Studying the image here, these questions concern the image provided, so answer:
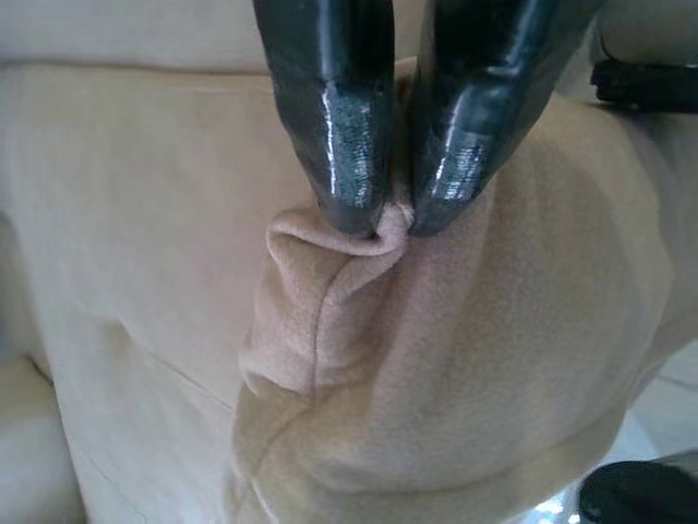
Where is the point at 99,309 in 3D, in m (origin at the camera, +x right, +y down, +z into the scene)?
(-0.275, 0.046, 0.482)

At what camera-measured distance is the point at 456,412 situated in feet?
0.380

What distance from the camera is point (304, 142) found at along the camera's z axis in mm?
64

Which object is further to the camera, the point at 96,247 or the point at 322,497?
the point at 96,247

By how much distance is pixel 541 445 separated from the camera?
0.138 meters

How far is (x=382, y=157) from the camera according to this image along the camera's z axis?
6.5 cm

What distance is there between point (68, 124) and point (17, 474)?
76.5 cm

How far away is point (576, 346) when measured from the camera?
128mm

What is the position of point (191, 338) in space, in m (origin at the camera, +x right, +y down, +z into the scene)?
(-0.135, 0.061, 0.376)

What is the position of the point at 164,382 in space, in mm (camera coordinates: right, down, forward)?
(-183, 114, 434)

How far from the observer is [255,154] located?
278 millimetres

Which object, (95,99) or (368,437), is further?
(95,99)

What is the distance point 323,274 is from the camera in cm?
10.0

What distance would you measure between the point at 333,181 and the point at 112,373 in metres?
0.536

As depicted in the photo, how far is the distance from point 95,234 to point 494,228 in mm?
445

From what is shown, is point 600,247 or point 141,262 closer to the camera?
point 600,247

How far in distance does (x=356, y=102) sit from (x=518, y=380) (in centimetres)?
9.6

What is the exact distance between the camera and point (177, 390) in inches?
16.50

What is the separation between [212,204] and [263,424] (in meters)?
0.217

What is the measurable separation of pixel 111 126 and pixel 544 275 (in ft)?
1.290

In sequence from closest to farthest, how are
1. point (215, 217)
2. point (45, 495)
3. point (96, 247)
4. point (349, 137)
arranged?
point (349, 137), point (215, 217), point (96, 247), point (45, 495)

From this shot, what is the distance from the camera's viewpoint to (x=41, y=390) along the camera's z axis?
32.62 inches

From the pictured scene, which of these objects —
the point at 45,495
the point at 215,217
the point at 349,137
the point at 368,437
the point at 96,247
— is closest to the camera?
the point at 349,137
